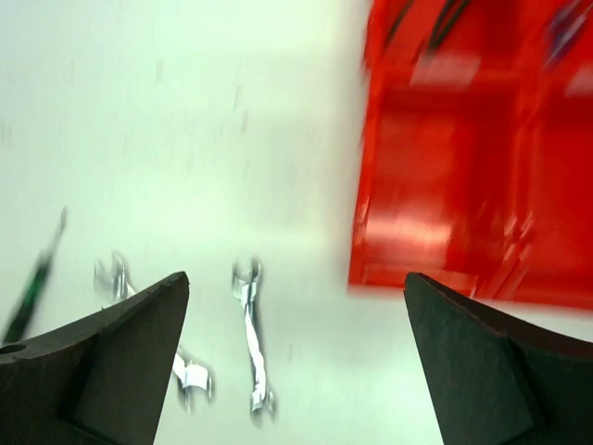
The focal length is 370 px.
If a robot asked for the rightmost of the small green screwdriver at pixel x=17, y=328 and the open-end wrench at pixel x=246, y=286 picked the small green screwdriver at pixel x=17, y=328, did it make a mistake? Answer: Yes
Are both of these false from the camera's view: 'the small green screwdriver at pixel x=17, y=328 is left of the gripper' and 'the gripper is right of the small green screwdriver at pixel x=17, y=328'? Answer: No
